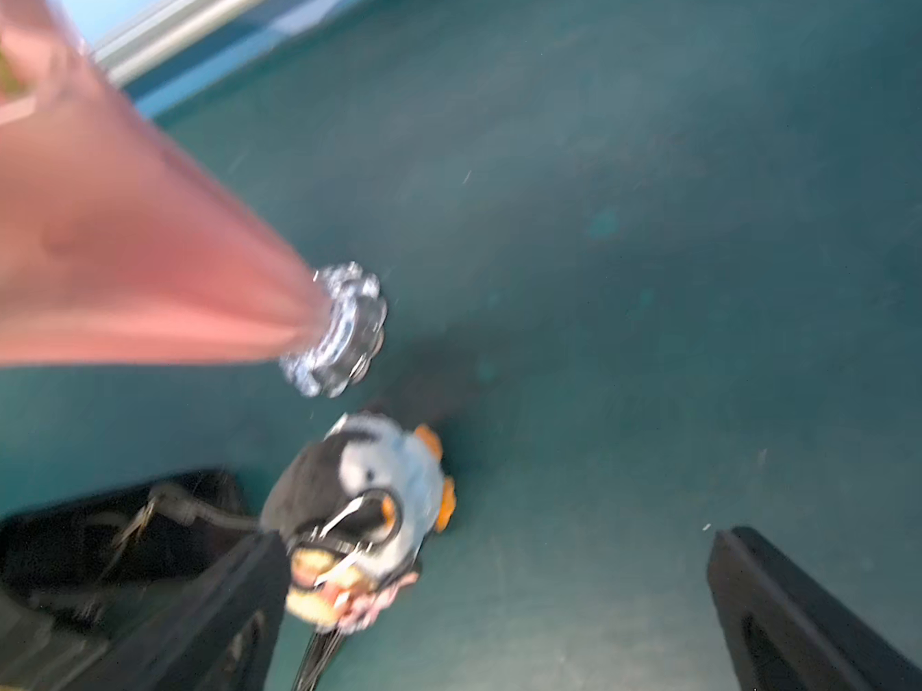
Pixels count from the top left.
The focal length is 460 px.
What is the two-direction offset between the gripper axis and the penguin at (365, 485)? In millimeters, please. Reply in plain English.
In the tool frame, pointing the fingers straight at the penguin at (365, 485) calls for a shift of 61 mm to the left and 72 mm down.
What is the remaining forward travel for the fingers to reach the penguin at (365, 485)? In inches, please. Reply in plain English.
The forward distance from the fingertips along the gripper's axis to the penguin at (365, 485) is 3.7 in.
